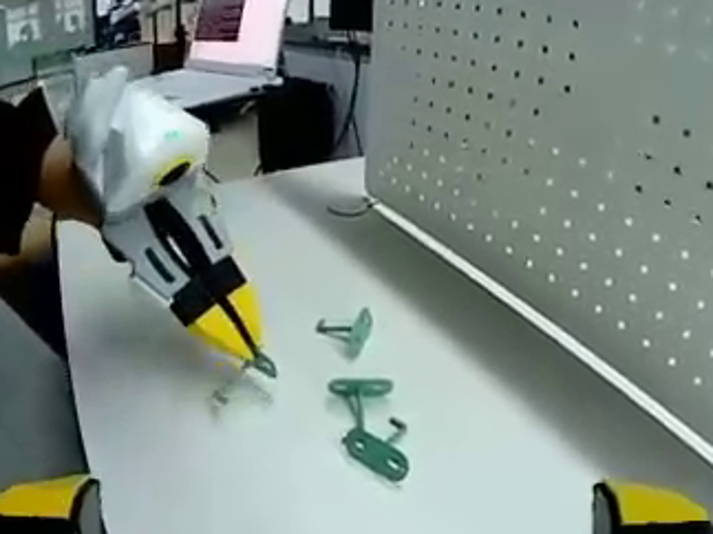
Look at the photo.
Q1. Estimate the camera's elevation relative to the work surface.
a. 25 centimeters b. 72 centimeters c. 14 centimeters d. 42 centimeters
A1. a.

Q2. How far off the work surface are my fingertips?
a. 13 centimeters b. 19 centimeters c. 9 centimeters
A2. a.

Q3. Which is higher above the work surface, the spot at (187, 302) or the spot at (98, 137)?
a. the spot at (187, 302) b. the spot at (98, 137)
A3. b.

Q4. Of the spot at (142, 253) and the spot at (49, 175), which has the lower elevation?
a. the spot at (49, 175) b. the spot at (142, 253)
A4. b.

